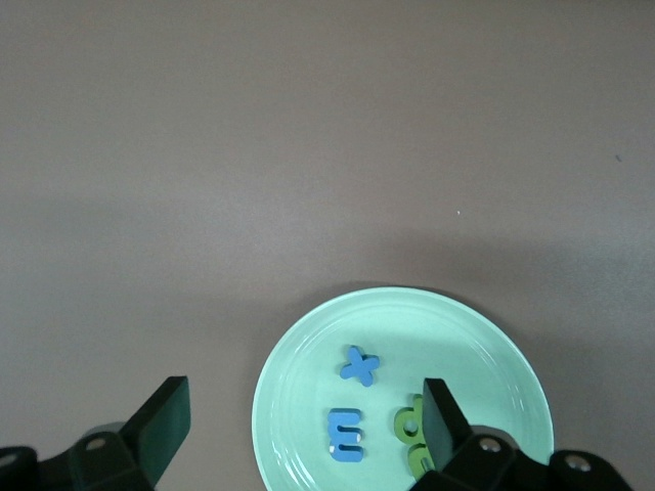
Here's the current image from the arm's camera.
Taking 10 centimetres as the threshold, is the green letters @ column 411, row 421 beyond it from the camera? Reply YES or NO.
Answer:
YES.
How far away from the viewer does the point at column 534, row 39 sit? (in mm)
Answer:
275 millimetres.
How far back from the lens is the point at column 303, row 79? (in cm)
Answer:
30.3 centimetres.
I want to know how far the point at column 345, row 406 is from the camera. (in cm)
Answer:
29.4 centimetres.
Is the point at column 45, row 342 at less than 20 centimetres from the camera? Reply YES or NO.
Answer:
NO.
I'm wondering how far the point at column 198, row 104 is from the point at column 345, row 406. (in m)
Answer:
0.263 metres.
